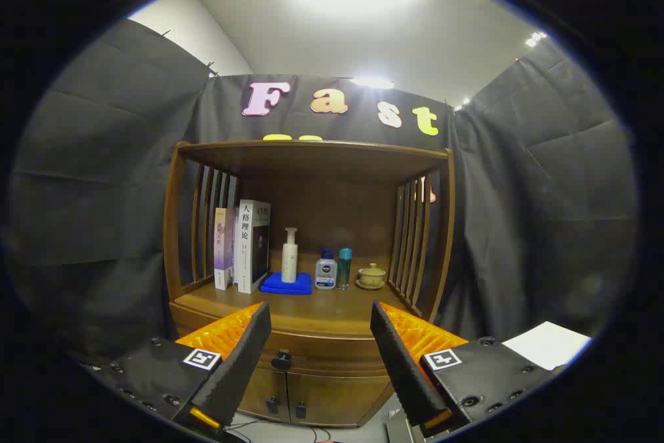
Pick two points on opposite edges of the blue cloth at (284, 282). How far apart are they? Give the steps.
Real size ≈ 12.8 cm
Edge pixels: (263, 282), (311, 284)
Size in pixels = √((311 - 263)² + (284 - 282)²) = 48 px
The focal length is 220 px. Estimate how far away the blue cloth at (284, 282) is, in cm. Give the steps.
Depth = focal length × real size / size in pixels = 220 × 12.8 / 48 = 58.7 cm
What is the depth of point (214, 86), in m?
1.021
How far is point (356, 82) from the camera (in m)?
1.094
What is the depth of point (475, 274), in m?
0.822
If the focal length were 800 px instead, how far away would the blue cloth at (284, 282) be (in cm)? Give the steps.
Depth = focal length × real size / size in pixels = 800 × 12.8 / 48 = 213.3 cm
